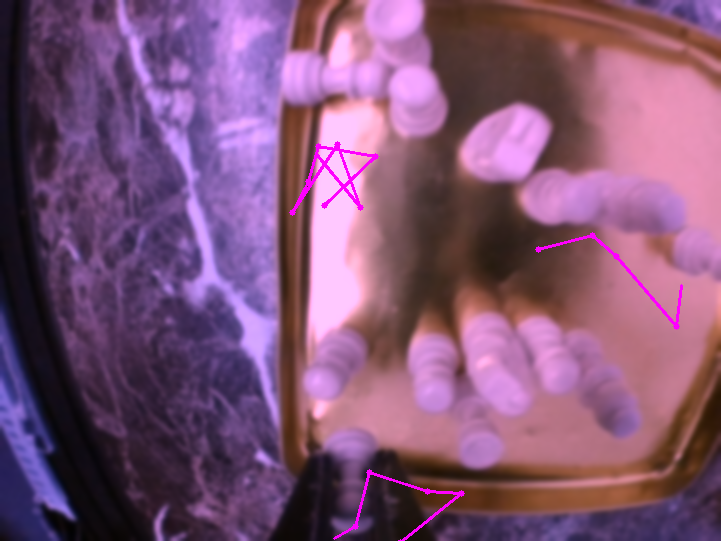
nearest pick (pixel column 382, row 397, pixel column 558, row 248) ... pixel column 558, row 248
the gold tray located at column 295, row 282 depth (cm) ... 12.0
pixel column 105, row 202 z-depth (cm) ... 13.2
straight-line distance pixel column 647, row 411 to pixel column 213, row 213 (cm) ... 17.7
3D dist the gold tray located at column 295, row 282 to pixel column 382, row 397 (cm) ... 4.9
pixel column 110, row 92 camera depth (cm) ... 12.1
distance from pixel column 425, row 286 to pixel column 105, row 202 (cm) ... 12.6
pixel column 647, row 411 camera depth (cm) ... 11.1
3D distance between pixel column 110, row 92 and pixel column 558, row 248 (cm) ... 17.1
